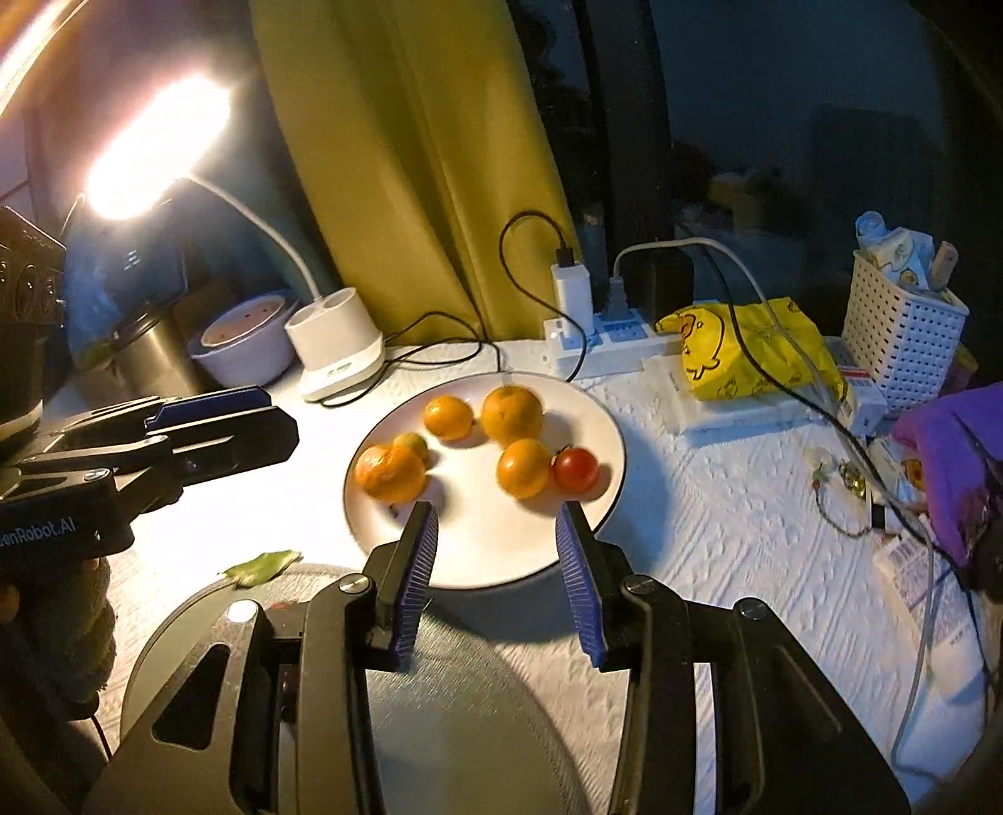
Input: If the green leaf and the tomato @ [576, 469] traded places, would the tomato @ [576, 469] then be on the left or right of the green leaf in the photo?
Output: left
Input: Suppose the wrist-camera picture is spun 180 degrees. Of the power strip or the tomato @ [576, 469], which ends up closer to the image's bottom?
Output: the power strip
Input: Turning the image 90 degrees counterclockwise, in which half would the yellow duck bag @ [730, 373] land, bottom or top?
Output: top
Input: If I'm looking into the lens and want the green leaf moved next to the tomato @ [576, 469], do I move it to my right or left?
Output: left
